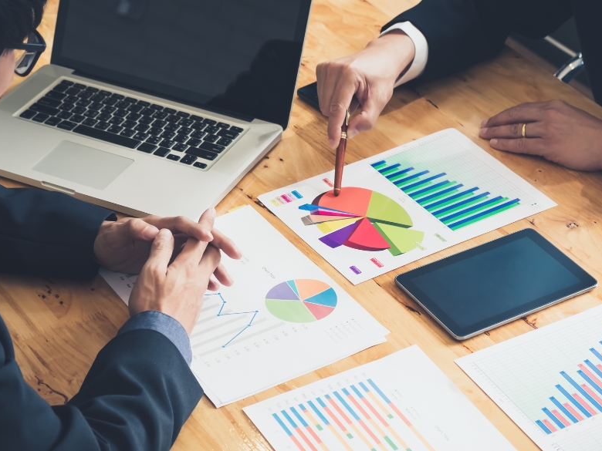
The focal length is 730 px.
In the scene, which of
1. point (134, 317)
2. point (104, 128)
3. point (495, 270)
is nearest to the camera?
point (134, 317)

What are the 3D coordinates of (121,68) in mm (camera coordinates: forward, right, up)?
(1406, -346, 302)

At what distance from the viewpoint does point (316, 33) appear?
5.64 ft

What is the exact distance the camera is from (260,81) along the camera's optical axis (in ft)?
4.37

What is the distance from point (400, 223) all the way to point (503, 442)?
43 cm

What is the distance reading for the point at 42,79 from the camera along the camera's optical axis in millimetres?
1424

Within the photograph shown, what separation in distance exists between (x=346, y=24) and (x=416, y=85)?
296 mm

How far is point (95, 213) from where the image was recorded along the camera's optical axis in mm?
1119

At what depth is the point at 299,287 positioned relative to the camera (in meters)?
1.07

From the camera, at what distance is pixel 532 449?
0.88 metres

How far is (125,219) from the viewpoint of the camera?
112 centimetres

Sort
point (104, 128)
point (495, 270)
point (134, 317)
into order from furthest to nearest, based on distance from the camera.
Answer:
point (104, 128) > point (495, 270) > point (134, 317)

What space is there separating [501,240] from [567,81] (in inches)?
28.9

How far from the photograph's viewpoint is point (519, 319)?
3.45ft

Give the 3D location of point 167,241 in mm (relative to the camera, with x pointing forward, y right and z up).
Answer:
(1020, -187, -23)

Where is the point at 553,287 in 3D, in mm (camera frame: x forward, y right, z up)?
(1092, 379, -94)

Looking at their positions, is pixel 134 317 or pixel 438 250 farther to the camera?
pixel 438 250

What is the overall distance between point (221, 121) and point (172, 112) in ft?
0.31

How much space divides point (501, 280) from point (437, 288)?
0.33 feet

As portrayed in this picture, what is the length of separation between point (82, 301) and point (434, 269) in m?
0.52

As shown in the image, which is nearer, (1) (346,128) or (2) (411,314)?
(2) (411,314)

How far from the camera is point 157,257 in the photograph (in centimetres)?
99

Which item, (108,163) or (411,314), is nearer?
(411,314)
